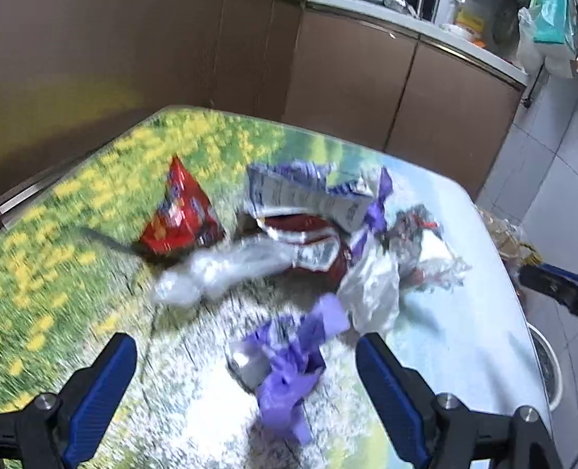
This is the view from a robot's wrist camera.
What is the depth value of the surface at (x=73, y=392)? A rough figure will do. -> 7 centimeters.
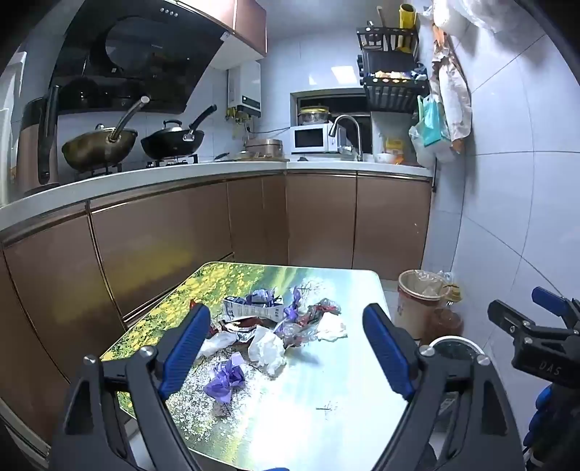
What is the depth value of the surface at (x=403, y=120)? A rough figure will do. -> 140 centimeters.
